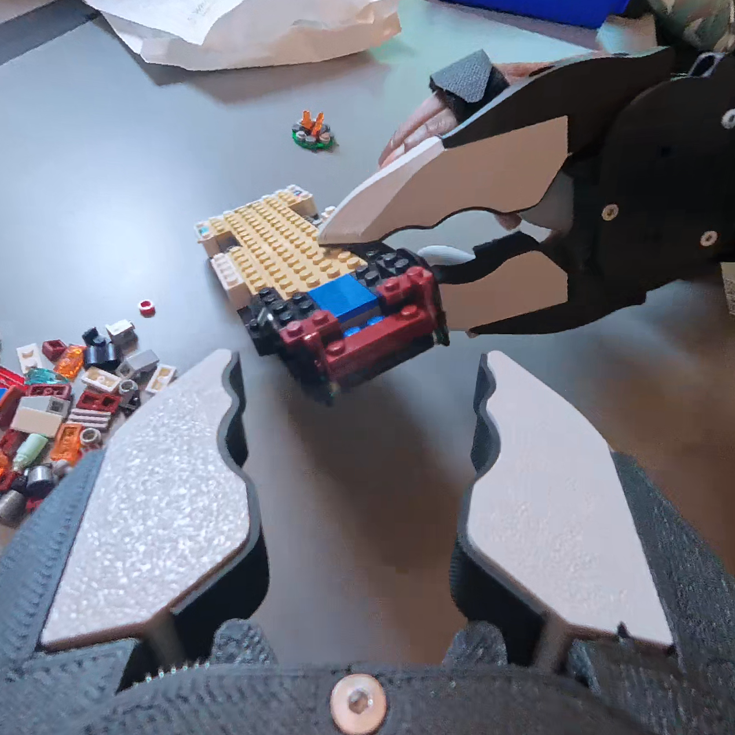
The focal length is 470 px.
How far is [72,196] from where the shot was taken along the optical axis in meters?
0.289

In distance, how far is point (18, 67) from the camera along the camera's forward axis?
364 mm

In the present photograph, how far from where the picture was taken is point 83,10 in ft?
1.442

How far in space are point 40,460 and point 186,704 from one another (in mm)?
183

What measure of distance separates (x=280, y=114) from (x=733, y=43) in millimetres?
886

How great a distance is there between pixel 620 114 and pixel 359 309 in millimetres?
105

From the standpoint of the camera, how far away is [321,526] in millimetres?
192

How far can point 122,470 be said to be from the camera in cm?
8.3

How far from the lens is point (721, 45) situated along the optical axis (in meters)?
0.830

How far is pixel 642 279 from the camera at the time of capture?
18.4 centimetres

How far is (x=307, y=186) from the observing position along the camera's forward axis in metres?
0.333

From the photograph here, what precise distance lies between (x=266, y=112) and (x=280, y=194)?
17.5 cm

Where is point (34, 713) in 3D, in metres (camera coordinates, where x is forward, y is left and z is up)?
(0.050, 0.037, -0.039)

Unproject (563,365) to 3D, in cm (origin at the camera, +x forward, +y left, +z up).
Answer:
(26.9, -11.3, 0.1)

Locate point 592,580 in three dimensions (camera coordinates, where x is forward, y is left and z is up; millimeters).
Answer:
(66, -32, -31)

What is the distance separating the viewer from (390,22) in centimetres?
47.4

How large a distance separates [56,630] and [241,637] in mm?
24
